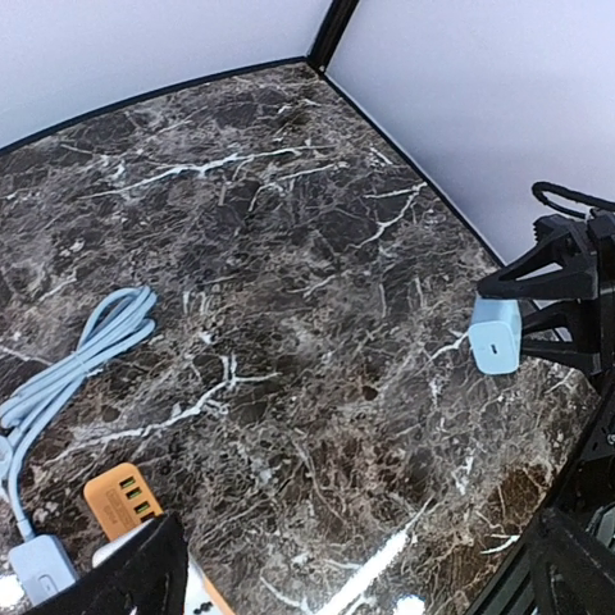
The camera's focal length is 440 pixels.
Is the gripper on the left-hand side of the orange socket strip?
no
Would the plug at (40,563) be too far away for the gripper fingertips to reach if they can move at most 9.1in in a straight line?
yes
